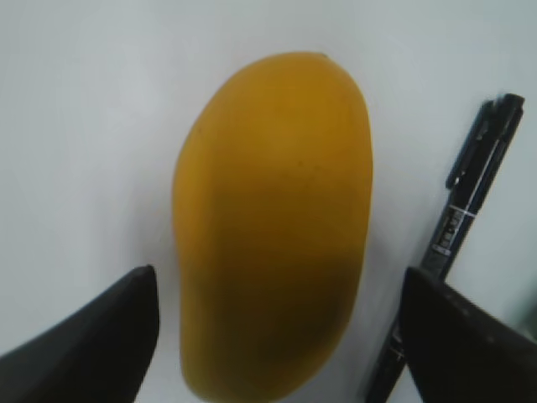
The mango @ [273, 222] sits 0.025 metres from the gripper's fingertips.
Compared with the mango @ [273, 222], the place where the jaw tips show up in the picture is lower.
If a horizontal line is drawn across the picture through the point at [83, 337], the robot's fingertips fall above it.
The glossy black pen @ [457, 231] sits 0.082 metres from the gripper's fingertips.
